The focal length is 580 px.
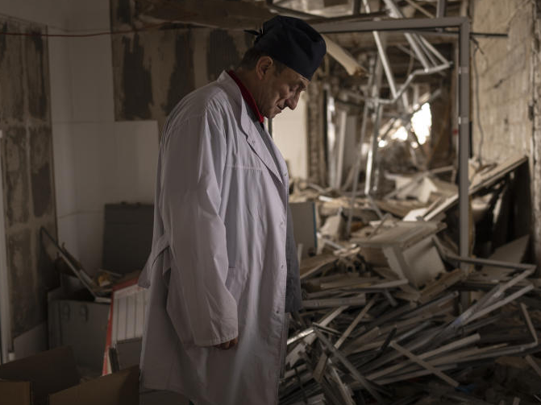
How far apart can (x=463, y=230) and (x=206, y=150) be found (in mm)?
2394

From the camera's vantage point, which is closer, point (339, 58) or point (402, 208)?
point (339, 58)

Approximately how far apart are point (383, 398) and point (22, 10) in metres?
3.12

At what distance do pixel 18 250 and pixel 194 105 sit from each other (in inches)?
97.1

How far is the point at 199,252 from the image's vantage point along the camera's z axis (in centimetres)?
162

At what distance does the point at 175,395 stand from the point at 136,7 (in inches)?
109

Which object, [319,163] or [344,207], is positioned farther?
[319,163]

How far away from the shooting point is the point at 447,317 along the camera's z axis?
339cm

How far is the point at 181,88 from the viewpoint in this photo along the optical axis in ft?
13.5

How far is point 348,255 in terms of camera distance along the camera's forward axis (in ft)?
13.8

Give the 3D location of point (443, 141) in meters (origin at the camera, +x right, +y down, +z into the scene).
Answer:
(3.65, -1.29, 12.02)

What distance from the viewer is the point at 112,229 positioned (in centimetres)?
424

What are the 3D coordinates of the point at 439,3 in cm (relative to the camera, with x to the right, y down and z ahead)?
(138, -162, 462)

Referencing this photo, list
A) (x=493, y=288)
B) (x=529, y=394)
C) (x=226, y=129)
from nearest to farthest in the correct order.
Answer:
(x=226, y=129) < (x=529, y=394) < (x=493, y=288)

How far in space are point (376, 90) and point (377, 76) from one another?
0.68 ft

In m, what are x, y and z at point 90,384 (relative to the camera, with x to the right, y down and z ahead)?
(-0.63, 0.64, 2.11)

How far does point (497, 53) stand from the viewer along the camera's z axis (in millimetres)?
5397

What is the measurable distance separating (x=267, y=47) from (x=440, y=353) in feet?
6.84

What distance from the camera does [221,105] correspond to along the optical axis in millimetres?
1744

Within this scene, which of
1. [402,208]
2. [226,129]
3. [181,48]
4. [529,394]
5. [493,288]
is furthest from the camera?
[402,208]

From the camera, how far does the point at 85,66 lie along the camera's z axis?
13.7 feet

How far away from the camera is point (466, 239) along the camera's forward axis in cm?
363

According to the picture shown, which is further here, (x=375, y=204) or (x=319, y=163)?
(x=319, y=163)
